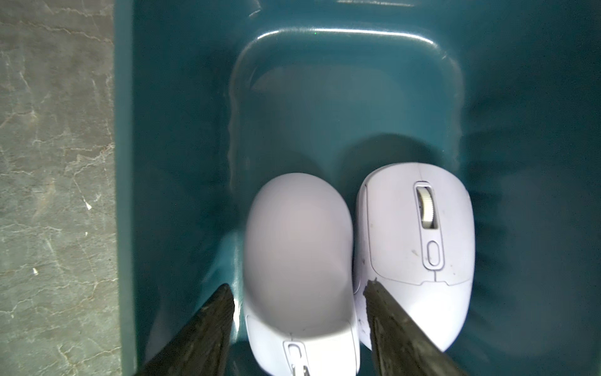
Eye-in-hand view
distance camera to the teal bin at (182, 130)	3.5 in
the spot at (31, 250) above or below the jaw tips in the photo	Above
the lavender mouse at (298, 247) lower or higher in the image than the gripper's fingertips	Higher
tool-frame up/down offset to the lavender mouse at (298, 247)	Up by 0.7 in
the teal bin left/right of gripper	Left
